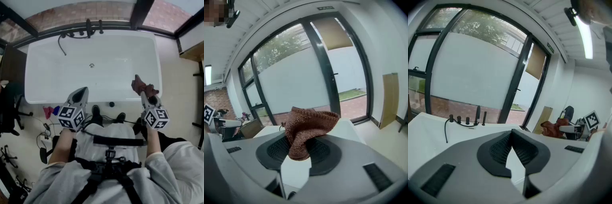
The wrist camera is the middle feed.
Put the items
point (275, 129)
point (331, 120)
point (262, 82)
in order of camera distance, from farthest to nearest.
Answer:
point (262, 82) > point (275, 129) > point (331, 120)

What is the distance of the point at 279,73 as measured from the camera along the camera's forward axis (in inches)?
43.71

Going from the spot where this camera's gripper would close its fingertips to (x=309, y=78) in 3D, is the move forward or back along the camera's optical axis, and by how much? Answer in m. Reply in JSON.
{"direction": "forward", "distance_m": 0.951}

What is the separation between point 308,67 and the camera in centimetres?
99.4

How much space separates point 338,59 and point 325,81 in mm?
467

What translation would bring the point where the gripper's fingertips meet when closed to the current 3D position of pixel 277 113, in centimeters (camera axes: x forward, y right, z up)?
(132.2, -70.0, -24.2)

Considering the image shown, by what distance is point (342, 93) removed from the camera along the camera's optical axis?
1055 millimetres

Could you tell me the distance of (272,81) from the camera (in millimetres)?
1191

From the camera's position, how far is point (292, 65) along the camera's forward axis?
102.5 centimetres

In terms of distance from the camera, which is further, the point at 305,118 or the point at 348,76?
the point at 348,76

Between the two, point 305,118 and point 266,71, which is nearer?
point 305,118

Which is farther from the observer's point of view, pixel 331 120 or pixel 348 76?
pixel 348 76

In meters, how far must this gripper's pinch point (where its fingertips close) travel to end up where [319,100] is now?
1.083

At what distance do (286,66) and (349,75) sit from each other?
119.3cm

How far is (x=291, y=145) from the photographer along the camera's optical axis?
0.083 meters

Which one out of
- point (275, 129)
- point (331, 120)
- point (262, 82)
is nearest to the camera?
point (331, 120)

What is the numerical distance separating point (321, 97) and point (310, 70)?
53.6cm

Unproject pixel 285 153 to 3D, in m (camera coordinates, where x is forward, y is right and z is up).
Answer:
(0.078, -0.032, -0.085)

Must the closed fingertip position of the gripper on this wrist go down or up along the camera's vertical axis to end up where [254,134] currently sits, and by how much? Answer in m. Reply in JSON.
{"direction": "down", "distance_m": 0.646}

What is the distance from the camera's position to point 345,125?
62.8 centimetres

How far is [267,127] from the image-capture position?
0.972 m

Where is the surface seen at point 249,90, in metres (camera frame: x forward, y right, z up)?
(1.395, -1.750, 0.352)

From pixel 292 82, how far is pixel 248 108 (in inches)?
73.16

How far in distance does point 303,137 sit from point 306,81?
1.090 m

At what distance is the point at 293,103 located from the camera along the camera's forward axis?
1260mm

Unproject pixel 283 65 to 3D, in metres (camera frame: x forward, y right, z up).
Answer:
(1.050, -0.444, 0.738)

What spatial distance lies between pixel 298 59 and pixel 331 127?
122.7 centimetres
